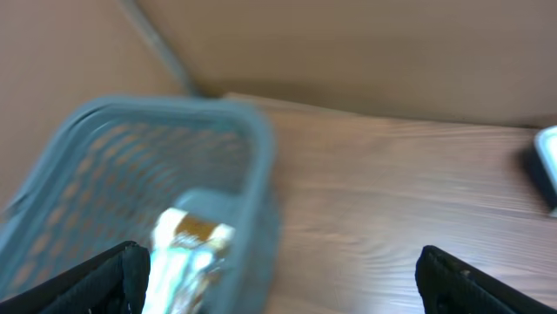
nearer item, the point at [353, 155] vs the point at [489, 302] ... point at [489, 302]
depth reading for the point at [290, 146] (meters) ... 0.609
straight-line distance the point at [473, 131] to the point at [459, 297] (meters) ... 0.567
the point at [473, 131] compared to the point at [459, 297], nearer ... point at [459, 297]
distance between the point at [290, 146] and the point at [489, 302] (meters) ... 0.549
the point at [185, 242] z distance from camera (meters) ... 0.482
the point at [428, 166] camera depth (meters) ... 0.522
